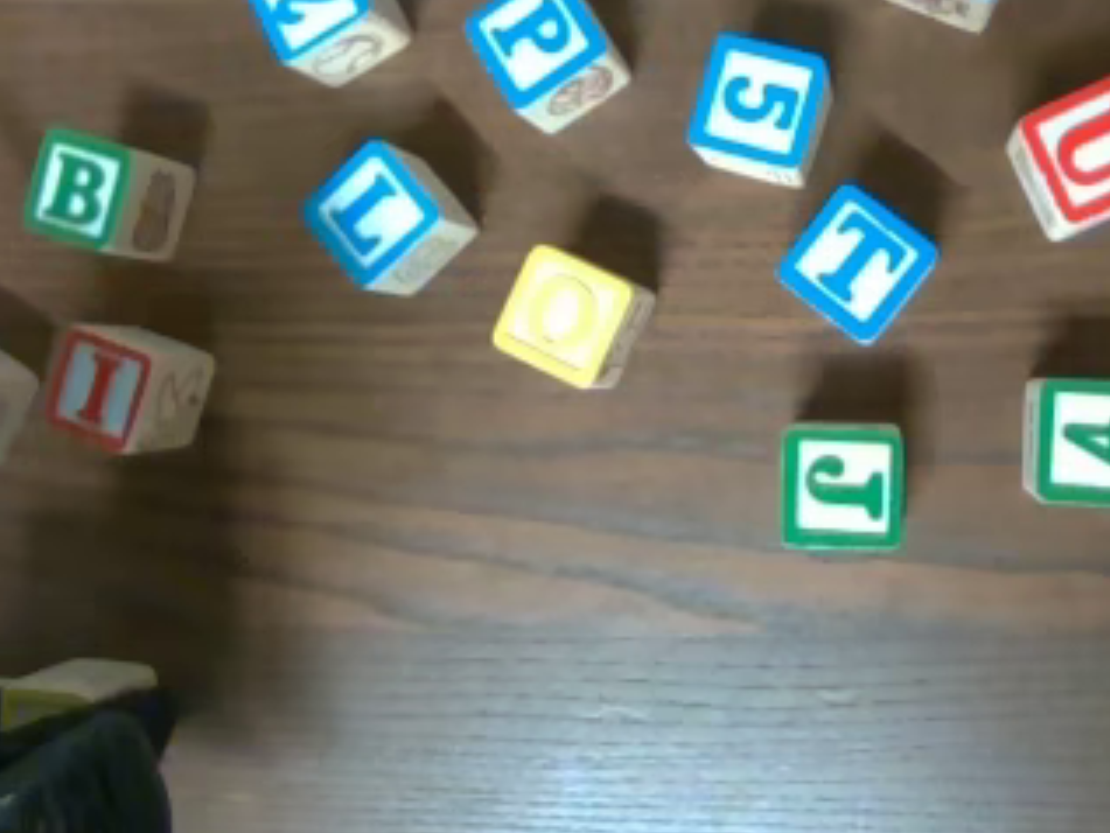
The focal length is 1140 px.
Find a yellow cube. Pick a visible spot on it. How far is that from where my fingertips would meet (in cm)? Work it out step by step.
Where the fingertips would meet: at (697, 779), depth ≈ 9.5 cm
Yellow cube: at (576, 313), depth ≈ 29.7 cm
Forward = object depth − fingertip depth = 29.7 − 9.5 = 20.2 cm
Right of the fingertips ≈ -3.2 cm
Down from the fingertips ≈ -4.8 cm
Straight-line distance = √(forward² + right² + down²) = √(20.2² + (-3.2)² + (-4.8)²) = 21.0 cm
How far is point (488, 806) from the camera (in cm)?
33.0
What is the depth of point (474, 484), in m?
0.33
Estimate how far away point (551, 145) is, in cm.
33.0
